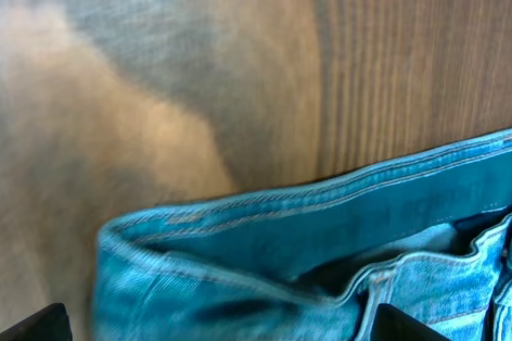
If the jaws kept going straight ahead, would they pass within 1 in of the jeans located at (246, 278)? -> Yes
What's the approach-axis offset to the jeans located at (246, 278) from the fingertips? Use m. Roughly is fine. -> About 0.03 m, forward only.
